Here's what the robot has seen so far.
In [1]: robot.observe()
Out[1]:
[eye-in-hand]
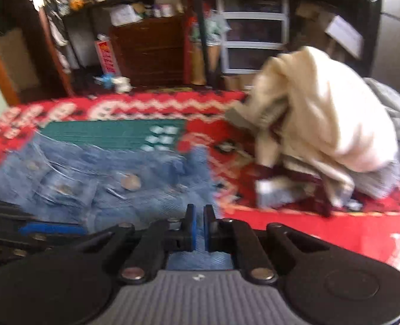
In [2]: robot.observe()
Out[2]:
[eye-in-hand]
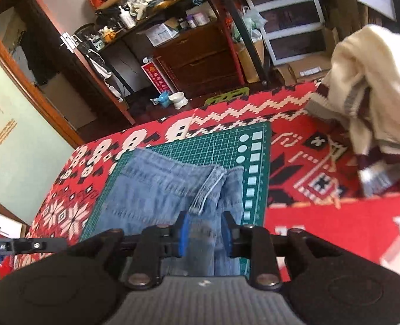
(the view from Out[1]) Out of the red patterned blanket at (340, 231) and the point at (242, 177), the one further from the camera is the point at (242, 177).
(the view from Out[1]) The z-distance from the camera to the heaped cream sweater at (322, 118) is 14.9 cm.
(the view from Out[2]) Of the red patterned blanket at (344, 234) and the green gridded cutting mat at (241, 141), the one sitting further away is the green gridded cutting mat.
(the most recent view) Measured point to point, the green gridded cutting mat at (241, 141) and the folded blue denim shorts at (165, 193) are 12.1 cm apart.
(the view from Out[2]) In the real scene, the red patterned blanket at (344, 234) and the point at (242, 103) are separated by 25.9 cm, point to point.
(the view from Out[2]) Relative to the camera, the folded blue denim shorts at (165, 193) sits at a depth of 23.9 cm.
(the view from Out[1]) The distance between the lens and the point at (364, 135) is 13.9 cm.
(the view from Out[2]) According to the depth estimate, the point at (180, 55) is 135.5 cm from the camera.
